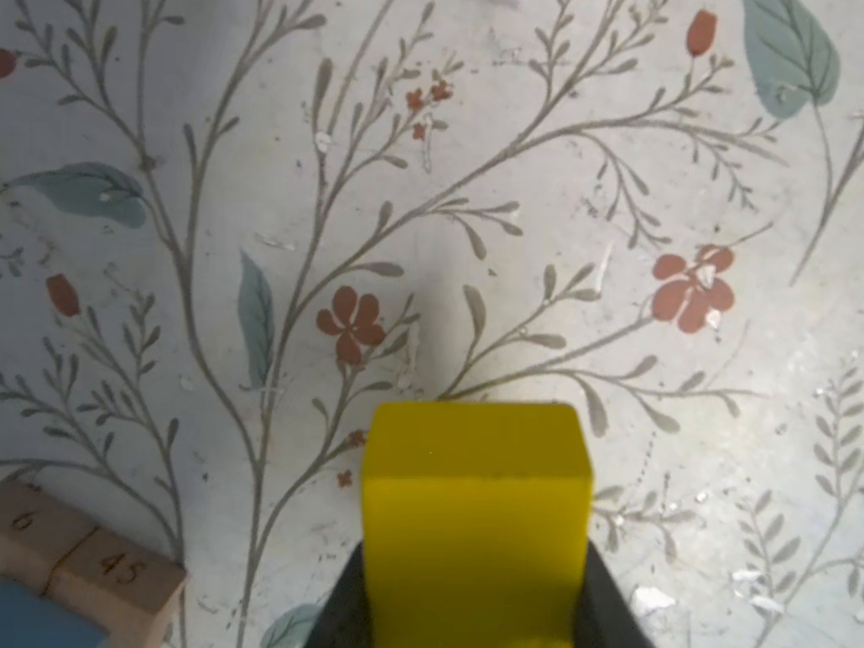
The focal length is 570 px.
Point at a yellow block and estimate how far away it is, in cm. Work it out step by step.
Pixel: (479, 478)
Endpoints: (366, 577), (582, 577)
Span in the image = 582 - 366 = 216 px
Actual span ~ 2.9 cm
Distance = focal length * actual span / span in the image = 570 * 2.9 / 216 = 7.7 cm
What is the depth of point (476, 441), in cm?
7.8
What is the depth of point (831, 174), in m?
0.12
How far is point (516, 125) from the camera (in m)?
0.12
